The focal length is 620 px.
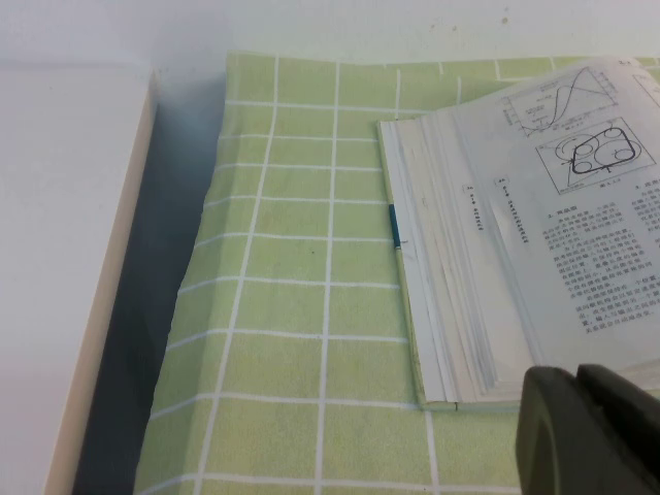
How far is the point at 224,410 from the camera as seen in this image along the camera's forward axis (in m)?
0.295

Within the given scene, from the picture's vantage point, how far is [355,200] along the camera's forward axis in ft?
1.403

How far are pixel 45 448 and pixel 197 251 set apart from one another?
154 mm

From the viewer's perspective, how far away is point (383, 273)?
1.212 feet

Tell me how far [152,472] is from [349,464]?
0.282ft

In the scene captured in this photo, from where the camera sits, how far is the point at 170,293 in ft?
2.542

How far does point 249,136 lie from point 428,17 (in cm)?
20.7

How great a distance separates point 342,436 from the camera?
0.285 meters

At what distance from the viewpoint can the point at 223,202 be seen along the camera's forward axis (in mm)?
426

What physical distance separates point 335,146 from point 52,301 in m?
0.238

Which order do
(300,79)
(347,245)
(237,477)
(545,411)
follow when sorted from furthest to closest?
1. (300,79)
2. (347,245)
3. (237,477)
4. (545,411)

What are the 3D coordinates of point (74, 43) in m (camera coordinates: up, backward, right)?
(0.191, -0.564, -0.226)

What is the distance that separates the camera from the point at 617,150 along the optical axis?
1.278ft

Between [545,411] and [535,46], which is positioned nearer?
[545,411]

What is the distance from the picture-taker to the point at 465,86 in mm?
541

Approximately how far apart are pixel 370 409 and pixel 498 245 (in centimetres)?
13.3

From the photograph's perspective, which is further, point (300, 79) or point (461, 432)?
point (300, 79)

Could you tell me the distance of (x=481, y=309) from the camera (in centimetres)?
33.2

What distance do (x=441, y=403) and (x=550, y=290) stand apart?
0.279ft

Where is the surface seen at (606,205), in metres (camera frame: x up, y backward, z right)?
(0.029, -0.356, 0.159)

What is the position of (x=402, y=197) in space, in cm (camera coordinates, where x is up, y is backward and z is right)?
(4.0, -42.7, 5.2)

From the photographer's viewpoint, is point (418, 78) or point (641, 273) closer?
point (641, 273)

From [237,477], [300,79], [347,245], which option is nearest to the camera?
[237,477]
